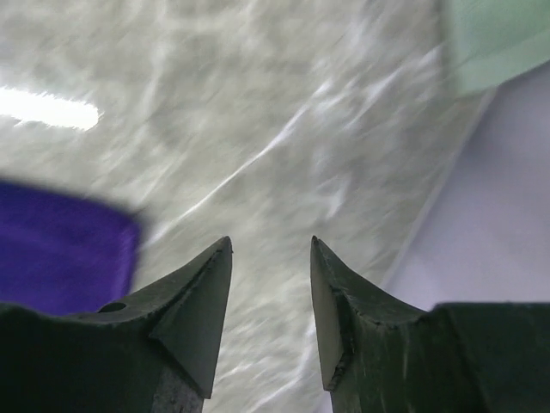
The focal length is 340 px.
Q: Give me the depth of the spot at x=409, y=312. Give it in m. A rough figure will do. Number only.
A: 0.07
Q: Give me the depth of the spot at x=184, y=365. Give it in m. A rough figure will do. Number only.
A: 0.08
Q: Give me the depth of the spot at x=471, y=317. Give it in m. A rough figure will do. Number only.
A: 0.03
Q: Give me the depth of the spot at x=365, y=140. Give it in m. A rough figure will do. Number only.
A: 0.18
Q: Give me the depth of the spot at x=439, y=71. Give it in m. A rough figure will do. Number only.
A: 0.16
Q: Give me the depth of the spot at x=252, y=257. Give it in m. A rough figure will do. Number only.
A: 0.21
